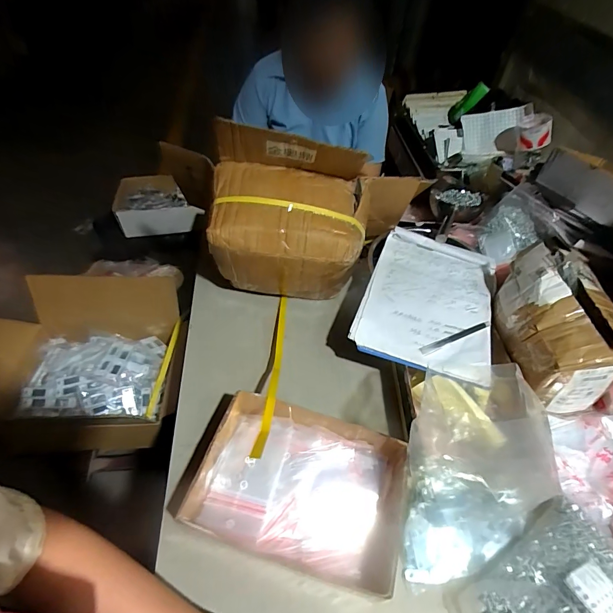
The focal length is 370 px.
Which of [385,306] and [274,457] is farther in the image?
[385,306]

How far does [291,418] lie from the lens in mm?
537

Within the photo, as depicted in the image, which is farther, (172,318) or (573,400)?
(172,318)

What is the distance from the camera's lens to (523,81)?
1.155 m

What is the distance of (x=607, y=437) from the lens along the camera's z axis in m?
0.572

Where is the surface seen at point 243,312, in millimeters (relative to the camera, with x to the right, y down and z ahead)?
(-117, 11, 696)

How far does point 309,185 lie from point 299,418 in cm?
37.6

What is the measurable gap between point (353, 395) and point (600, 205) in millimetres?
625

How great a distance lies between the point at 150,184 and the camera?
1.207 meters

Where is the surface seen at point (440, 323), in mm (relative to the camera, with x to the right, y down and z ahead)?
(224, 28, 619)

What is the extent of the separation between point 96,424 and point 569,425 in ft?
2.627

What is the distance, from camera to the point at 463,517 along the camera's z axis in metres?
0.483

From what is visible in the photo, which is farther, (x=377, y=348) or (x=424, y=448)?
(x=377, y=348)

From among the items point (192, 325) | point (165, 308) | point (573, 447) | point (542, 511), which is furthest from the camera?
point (165, 308)

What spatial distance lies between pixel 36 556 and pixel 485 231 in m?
0.841

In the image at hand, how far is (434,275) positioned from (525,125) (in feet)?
2.294

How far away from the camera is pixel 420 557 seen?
45.7 centimetres

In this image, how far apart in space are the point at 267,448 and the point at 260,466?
26mm

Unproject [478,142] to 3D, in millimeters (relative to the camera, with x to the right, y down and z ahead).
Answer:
(530, -504, 1134)

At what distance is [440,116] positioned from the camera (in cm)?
134.1

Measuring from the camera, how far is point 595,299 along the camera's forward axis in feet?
1.840

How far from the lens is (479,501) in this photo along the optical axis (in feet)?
1.608

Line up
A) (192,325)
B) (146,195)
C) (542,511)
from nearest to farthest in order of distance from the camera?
(542,511)
(192,325)
(146,195)
